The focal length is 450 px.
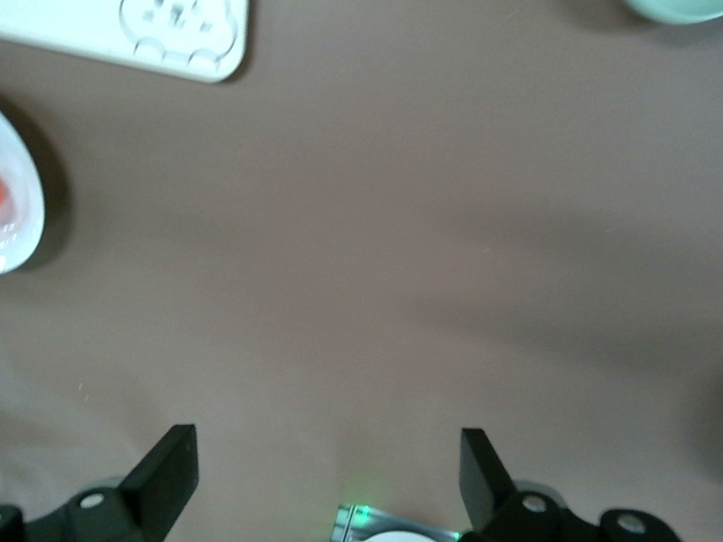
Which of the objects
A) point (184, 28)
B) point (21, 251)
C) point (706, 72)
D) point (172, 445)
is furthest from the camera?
point (21, 251)

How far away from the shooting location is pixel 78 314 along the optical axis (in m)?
0.578

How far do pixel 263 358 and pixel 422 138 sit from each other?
1.058ft

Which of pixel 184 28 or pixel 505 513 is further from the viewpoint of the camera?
pixel 184 28

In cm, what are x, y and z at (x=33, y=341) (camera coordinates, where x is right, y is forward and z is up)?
(-45.0, 60.9, -9.6)

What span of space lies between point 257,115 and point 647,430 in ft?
1.813

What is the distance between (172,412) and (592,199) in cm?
58.3

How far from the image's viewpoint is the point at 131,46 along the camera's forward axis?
0.436 metres

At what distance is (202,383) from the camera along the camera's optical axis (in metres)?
0.588

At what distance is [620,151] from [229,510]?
69.7 centimetres

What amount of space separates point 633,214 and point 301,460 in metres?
0.500

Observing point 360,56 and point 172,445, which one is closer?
point 172,445

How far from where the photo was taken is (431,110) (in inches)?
16.53

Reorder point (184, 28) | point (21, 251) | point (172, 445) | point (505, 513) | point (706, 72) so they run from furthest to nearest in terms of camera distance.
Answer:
point (21, 251) → point (184, 28) → point (706, 72) → point (172, 445) → point (505, 513)

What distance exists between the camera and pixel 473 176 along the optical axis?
436 mm

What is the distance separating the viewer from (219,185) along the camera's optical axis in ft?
1.579

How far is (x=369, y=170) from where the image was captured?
450 millimetres

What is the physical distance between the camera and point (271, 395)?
0.577 m

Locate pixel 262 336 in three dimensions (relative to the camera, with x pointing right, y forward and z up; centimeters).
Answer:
(-12.0, 54.5, -8.0)

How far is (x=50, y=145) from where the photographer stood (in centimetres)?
49.5

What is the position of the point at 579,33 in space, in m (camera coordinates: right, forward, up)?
(0.185, 0.378, 0.202)

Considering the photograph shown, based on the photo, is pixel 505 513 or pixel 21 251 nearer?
pixel 505 513

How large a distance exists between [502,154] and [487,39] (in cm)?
10.1
